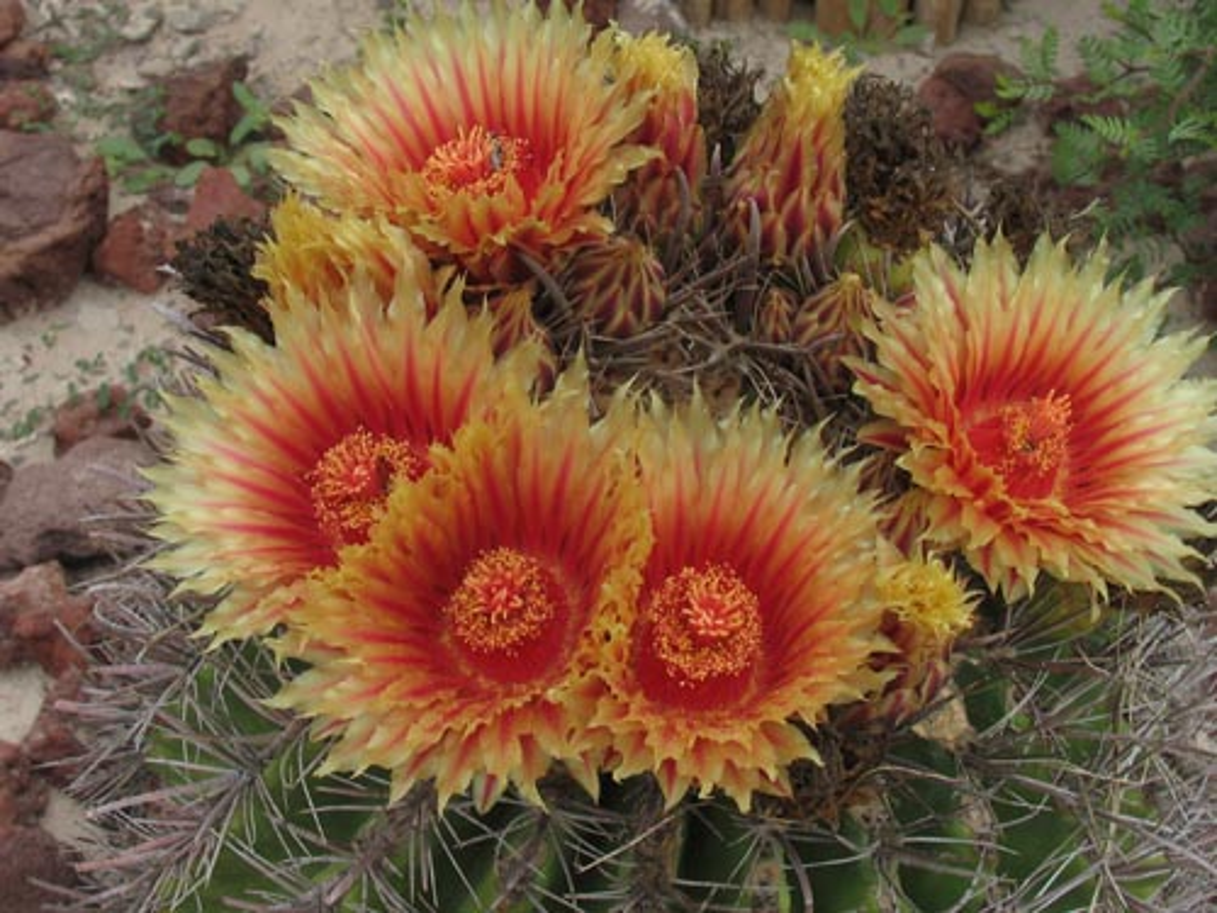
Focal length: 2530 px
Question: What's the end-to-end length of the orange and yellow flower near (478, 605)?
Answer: 6.8 centimetres

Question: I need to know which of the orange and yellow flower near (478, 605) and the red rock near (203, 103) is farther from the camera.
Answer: The red rock

